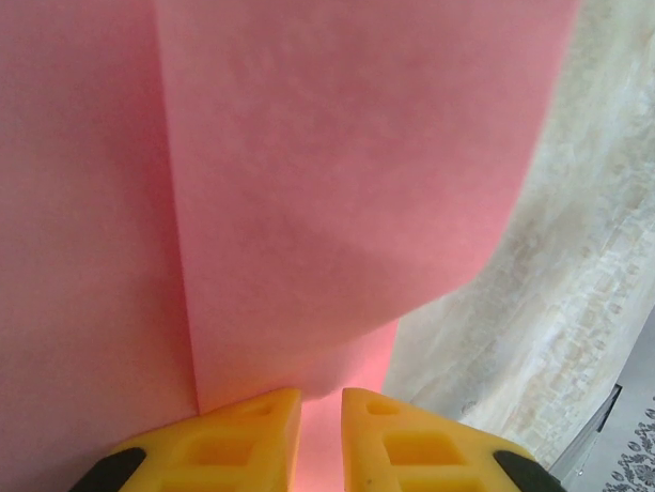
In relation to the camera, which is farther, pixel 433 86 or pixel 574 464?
pixel 574 464

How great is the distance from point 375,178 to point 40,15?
5.9cm

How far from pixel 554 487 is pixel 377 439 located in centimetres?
2.5

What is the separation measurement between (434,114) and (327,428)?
0.255 feet

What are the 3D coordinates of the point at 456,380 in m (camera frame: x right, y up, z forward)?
(0.048, -0.050, 0.155)

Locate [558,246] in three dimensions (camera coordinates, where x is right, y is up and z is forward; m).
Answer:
(0.095, 0.000, 0.176)

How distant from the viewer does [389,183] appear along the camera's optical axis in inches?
3.49

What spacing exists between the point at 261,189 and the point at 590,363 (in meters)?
0.373

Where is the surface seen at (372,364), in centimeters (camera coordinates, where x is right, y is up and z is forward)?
(1.2, -3.0, 10.8)

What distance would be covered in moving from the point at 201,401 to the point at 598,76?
0.505 ft

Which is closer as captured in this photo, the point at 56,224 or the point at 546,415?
the point at 56,224

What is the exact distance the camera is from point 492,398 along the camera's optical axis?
194 mm

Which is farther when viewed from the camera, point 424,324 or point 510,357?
point 510,357

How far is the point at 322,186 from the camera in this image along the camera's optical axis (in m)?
0.075

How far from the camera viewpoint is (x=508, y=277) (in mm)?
151

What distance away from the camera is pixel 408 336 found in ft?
0.385

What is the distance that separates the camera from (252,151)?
63mm

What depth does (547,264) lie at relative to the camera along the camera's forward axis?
0.176 meters

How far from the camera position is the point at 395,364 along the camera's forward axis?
0.388ft

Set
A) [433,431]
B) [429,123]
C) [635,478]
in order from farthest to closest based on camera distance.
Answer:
[635,478] → [429,123] → [433,431]

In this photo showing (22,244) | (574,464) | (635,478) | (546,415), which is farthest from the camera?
(635,478)

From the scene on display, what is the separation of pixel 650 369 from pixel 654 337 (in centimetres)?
4.7

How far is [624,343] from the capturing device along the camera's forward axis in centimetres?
44.1
